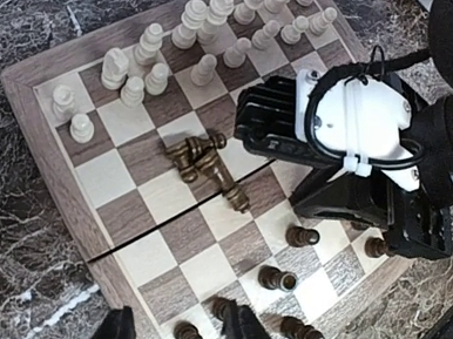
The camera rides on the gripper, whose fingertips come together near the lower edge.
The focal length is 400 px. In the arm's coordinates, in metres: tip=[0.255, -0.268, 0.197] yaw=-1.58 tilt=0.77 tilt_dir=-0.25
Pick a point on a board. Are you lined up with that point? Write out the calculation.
Board: pixel (163, 243)
Spot straight below the gripper: (121, 274)
Error right in the image ≈ 0.028 m
Error up in the image ≈ 0.020 m
Image right, in the arm's axes = (cos(yaw), sin(yaw)) = (cos(-1.58), sin(-1.58)) = (-0.009, -1.000)
Image up, in the arm's axes = (-sin(yaw), cos(yaw)) = (1.000, -0.009)
Move = error right × image right + error up × image up = 0.028 × (-0.009, -1.000) + 0.020 × (1.000, -0.009) = (0.020, -0.028) m
Target = tip + move = (0.255, -0.268) + (0.020, -0.028) = (0.275, -0.296) m
Length of the move = √(0.020² + (-0.028)²) = 0.034 m
Lined up (within 0.02 m)? 0.034 ≥ 0.02, so no
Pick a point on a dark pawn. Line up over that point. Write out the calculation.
Dark pawn: pixel (187, 334)
Spot straight below the gripper: (121, 274)
Error right in the image ≈ 0.039 m
Error up in the image ≈ -0.039 m
Image right, in the arm's axes = (cos(yaw), sin(yaw)) = (cos(-1.58), sin(-1.58)) = (-0.009, -1.000)
Image up, in the arm's axes = (-sin(yaw), cos(yaw)) = (1.000, -0.009)
Move = error right × image right + error up × image up = 0.039 × (-0.009, -1.000) + (-0.039) × (1.000, -0.009) = (-0.039, -0.039) m
Target = tip + move = (0.255, -0.268) + (-0.039, -0.039) = (0.216, -0.307) m
Length of the move = √((-0.039)² + (-0.039)²) = 0.055 m
Already lined up (within 0.02 m)? 0.055 ≥ 0.02, so no
